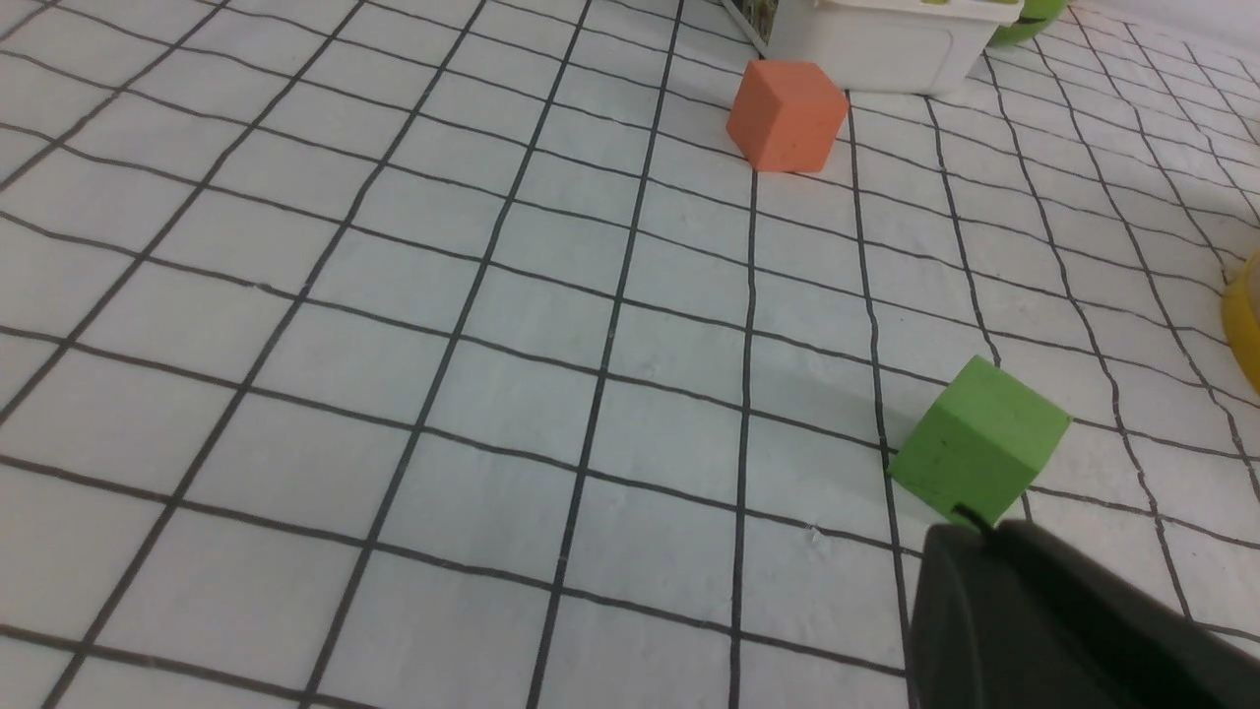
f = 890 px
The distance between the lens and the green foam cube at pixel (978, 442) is ten inches.
